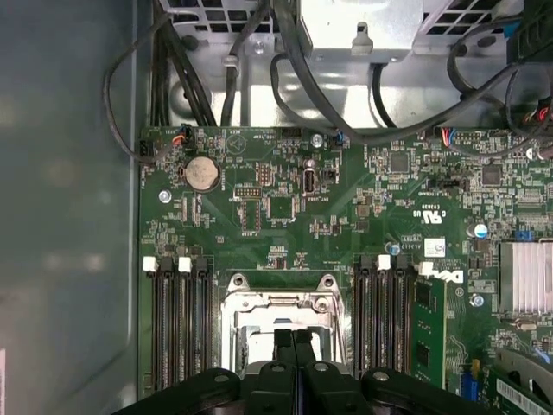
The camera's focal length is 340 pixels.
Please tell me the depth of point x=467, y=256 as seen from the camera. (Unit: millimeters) 213 millimeters.
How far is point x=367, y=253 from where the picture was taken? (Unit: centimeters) 21.3 centimeters.
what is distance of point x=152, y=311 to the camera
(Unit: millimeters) 209 millimeters.
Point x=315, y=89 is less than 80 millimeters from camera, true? No.
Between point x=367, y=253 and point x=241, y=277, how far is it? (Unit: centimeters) 7.9 centimeters.
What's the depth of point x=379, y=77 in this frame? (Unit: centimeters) 22.2 centimeters.
